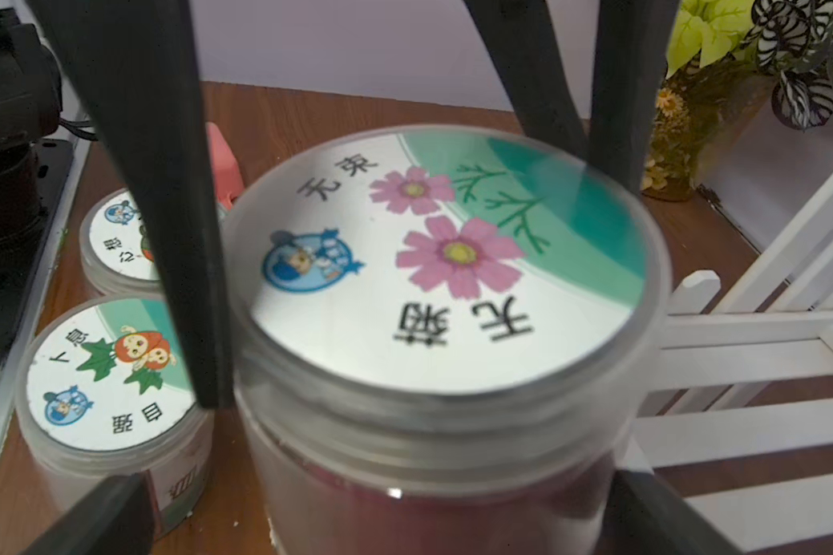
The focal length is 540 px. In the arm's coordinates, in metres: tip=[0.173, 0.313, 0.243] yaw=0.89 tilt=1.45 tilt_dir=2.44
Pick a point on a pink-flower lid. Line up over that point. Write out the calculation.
Pink-flower lid: pixel (446, 249)
Going straight down, the gripper lands at: (389, 512)
Error right in the image ≈ 0.003 m
Error up in the image ≈ 0.027 m
Image right, in the arm's axes = (cos(yaw), sin(yaw)) = (cos(0.89), sin(0.89)) = (0.629, 0.777)
Image up, in the arm's axes = (-sin(yaw), cos(yaw)) = (-0.777, 0.629)
Move = error right × image right + error up × image up = 0.003 × (0.629, 0.777) + 0.027 × (-0.777, 0.629) = (-0.019, 0.019) m
Goal = tip + move = (0.173, 0.313) + (-0.019, 0.019) = (0.154, 0.332) m
Length of the move = √((-0.019)² + 0.019²) = 0.027 m
Lined up before the move (within 0.02 m)? 0.027 ≥ 0.02, so no
